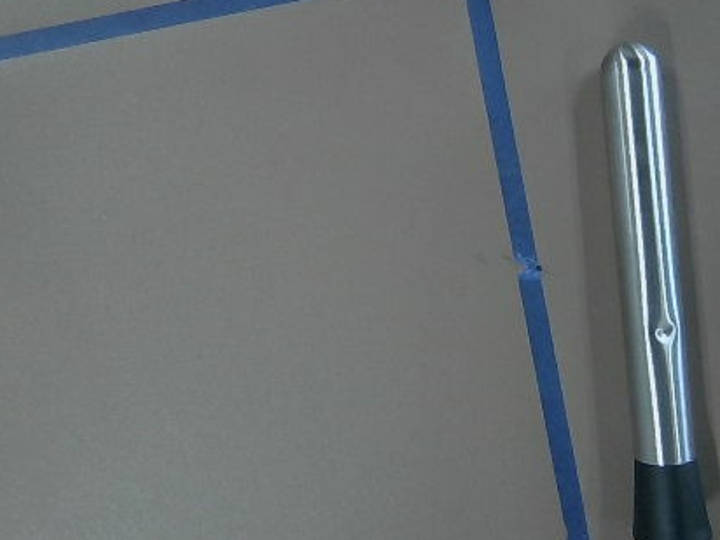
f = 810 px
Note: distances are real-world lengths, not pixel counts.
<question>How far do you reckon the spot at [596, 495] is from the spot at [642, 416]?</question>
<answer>They're about 0.045 metres apart.</answer>
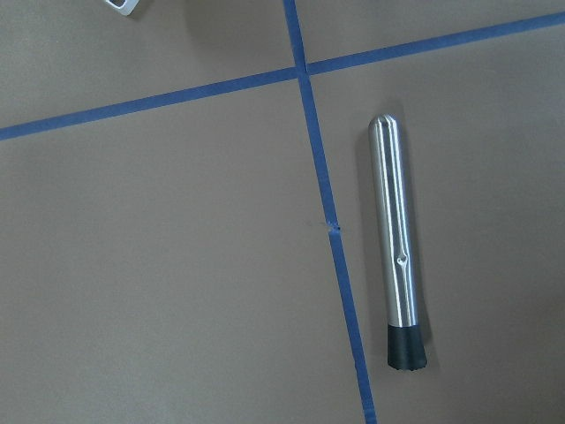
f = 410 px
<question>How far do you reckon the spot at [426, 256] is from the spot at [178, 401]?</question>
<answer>They're about 0.253 metres apart.</answer>
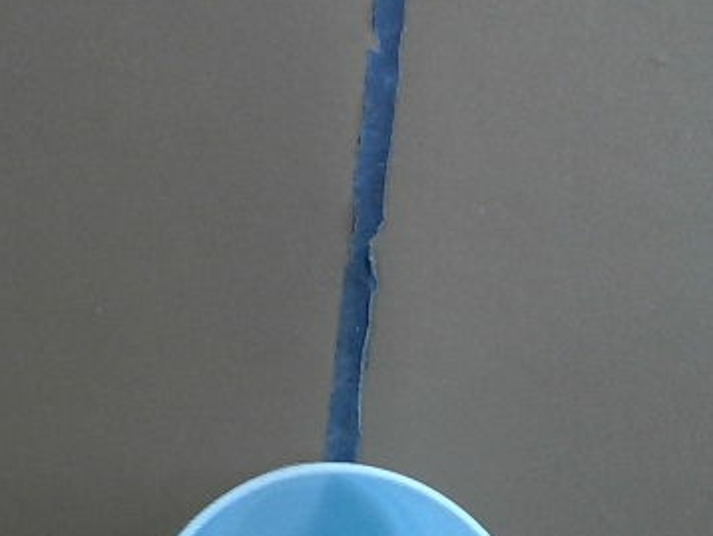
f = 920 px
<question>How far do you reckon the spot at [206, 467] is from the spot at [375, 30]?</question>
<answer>They're about 0.134 metres apart.</answer>
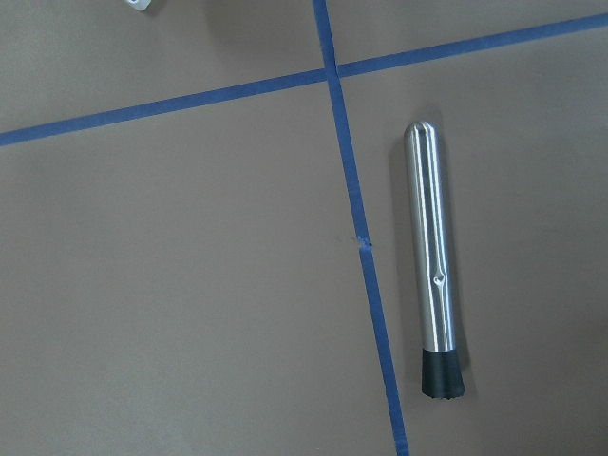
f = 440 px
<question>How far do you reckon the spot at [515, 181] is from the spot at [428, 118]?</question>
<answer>They're about 0.084 metres apart.</answer>
